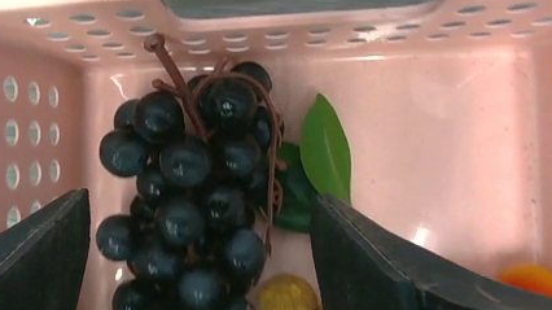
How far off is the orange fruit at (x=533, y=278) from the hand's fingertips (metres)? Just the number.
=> 0.133
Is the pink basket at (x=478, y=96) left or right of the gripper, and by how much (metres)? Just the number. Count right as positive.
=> 0.111
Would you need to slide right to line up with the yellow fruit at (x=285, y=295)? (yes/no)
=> Yes
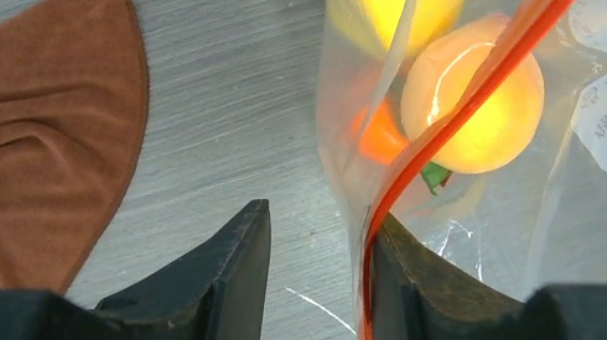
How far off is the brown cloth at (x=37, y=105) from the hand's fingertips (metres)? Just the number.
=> 0.294
